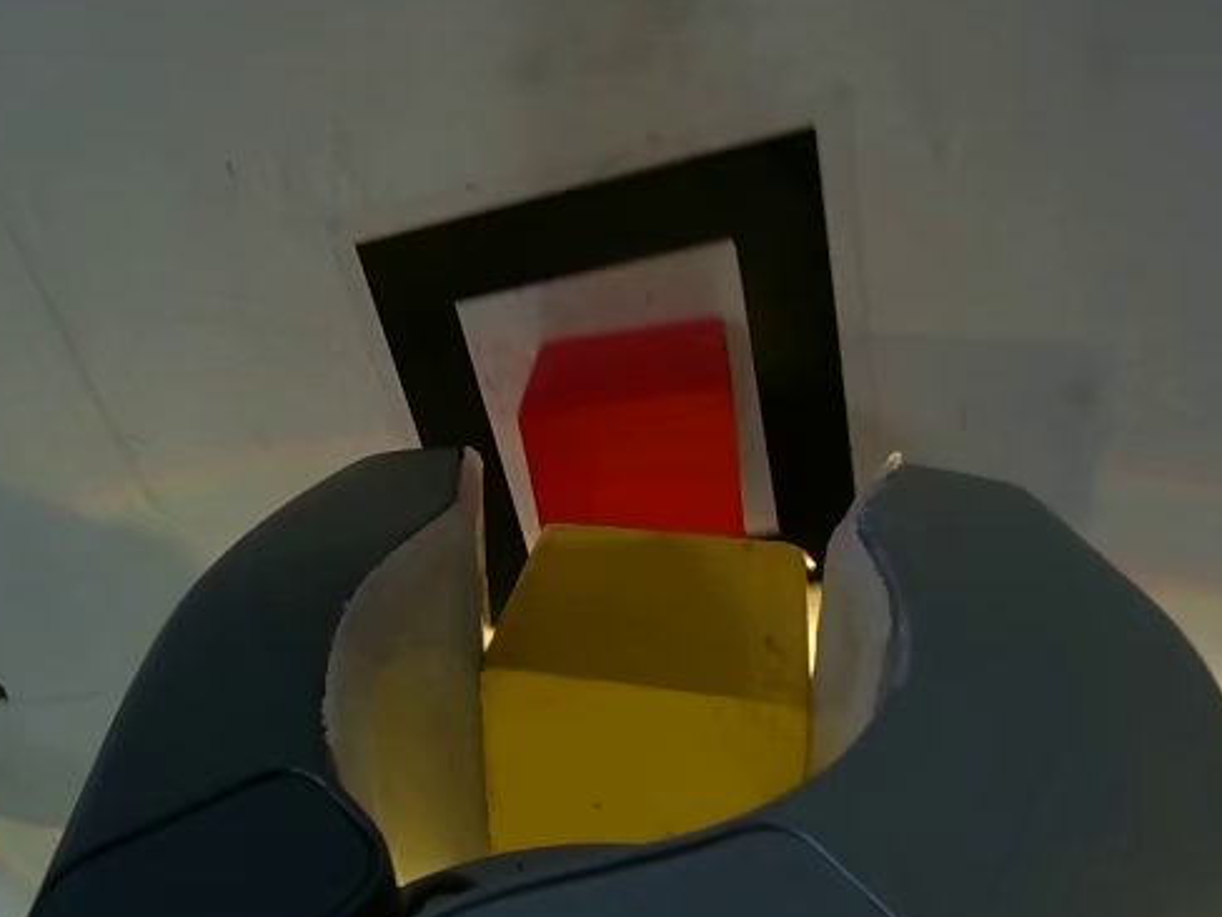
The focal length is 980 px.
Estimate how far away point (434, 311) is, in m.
0.219
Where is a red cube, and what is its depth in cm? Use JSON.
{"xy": [627, 412], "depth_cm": 18.2}
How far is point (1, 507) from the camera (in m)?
0.271
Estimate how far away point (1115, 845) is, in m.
0.064
